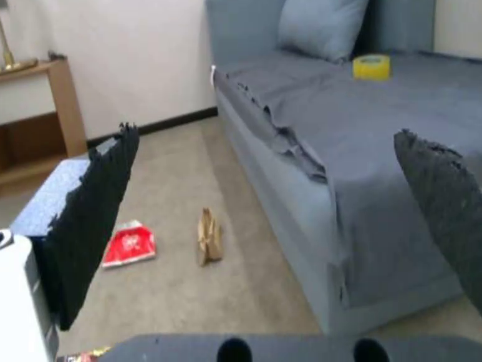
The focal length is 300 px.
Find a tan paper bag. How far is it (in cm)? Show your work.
Pixel: (210, 229)
Endpoints: (209, 209), (210, 260)
Size in pixels = √((210 - 209)² + (260 - 209)²) = 51 px
Real size ≈ 16.3 cm
Distance = focal length · real size / size in pixels = 300 · 16.3 / 51 = 95.9 cm
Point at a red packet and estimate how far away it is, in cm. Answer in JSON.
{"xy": [133, 241], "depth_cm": 99.0}
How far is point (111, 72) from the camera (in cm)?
181.7
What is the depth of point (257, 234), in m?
1.006
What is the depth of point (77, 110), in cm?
176.4
